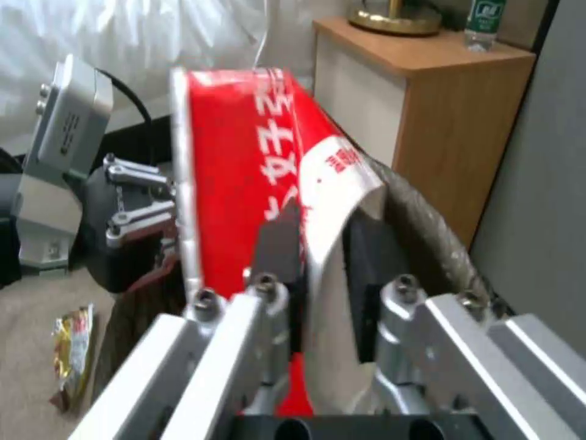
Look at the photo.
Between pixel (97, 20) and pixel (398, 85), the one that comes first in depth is pixel (398, 85).
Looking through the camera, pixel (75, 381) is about 58.9 centimetres away.
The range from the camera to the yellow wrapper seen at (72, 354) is 63.2 centimetres.
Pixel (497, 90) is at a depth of 57.4 centimetres.
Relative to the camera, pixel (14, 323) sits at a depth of 67.7 centimetres.
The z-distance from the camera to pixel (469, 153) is 62.4 centimetres.
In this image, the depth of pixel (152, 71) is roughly 65.4 centimetres.
